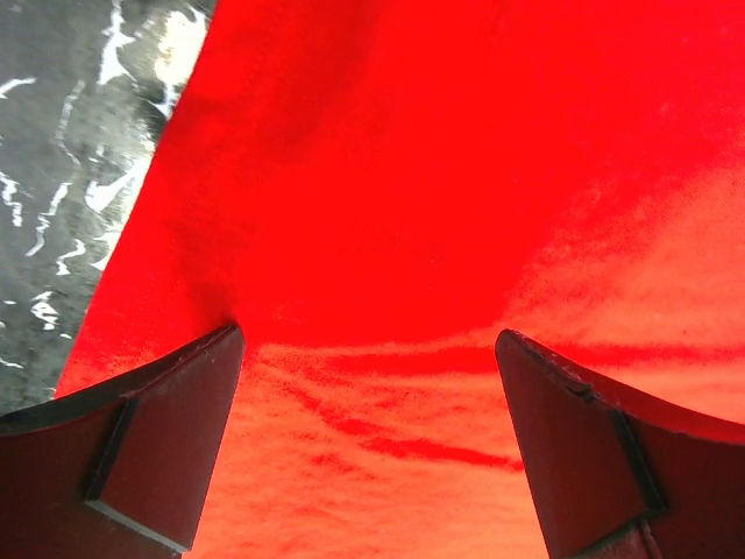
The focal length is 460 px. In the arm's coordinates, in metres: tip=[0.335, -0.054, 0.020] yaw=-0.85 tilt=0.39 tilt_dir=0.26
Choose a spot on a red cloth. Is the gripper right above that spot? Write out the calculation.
Red cloth: pixel (387, 183)
Where the gripper would land: (364, 327)
Gap right in the image: about 0.007 m
Gap up in the image: about 0.050 m
Image right, in the arm's axes = (cos(yaw), sin(yaw)) = (cos(-0.85), sin(-0.85)) = (0.660, -0.751)
Image up, in the arm's axes = (-sin(yaw), cos(yaw)) = (0.751, 0.660)
Move = gap right * image right + gap up * image up = 0.007 * (0.660, -0.751) + 0.050 * (0.751, 0.660) = (0.042, 0.028) m
Target = tip + move = (0.335, -0.054) + (0.042, 0.028) = (0.377, -0.026) m
Length of the move = sqrt(0.042^2 + 0.028^2) = 0.050 m
Lined up (within 0.02 m)? 0.050 >= 0.02, so no
